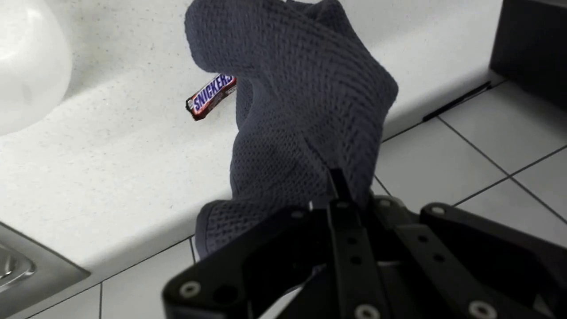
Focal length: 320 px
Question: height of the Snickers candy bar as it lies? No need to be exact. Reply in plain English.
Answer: It stands 0.03 m high.

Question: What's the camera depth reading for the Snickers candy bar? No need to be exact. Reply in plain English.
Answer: Around 0.47 m.

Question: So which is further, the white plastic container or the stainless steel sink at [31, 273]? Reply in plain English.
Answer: The stainless steel sink sits farther back.

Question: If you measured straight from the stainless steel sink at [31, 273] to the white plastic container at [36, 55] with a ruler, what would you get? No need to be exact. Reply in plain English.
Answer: Looks like 0.43 m.

